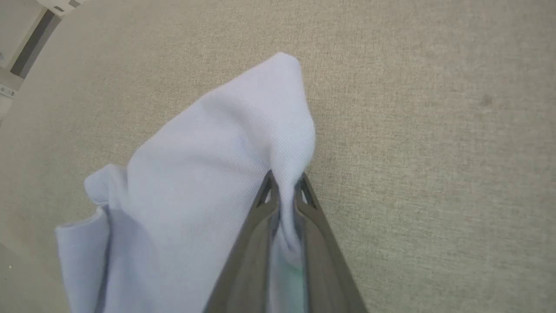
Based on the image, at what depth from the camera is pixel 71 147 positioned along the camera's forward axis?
256mm

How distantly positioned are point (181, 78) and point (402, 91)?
20.7 centimetres

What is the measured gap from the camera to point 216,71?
213mm

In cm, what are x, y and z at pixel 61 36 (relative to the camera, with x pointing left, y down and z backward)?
(41.0, -22.6, -37.9)

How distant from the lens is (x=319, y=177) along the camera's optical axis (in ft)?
0.513

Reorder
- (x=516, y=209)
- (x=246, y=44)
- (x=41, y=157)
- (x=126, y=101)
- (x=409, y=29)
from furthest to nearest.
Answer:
1. (x=41, y=157)
2. (x=126, y=101)
3. (x=246, y=44)
4. (x=409, y=29)
5. (x=516, y=209)

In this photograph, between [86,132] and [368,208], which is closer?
[368,208]

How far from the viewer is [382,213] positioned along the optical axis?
0.457 feet

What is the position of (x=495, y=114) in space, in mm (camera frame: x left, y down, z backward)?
(-142, -27, -135)

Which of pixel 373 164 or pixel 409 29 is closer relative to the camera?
pixel 373 164

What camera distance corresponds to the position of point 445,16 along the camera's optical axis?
165mm

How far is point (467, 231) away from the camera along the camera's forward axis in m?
0.124

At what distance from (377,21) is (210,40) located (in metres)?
0.166

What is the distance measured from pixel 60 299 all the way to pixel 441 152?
378 mm

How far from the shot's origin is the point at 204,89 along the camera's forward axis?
0.689ft

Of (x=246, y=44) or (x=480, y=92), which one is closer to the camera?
(x=480, y=92)

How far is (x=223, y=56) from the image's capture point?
8.51 inches

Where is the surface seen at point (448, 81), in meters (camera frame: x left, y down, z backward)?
(-0.120, -0.053, -0.149)

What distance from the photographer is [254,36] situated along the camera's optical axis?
21.3 cm

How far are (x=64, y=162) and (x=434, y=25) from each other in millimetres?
415

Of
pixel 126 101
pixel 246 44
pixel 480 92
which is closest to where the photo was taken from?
pixel 480 92

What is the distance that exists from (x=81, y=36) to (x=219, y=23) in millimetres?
288
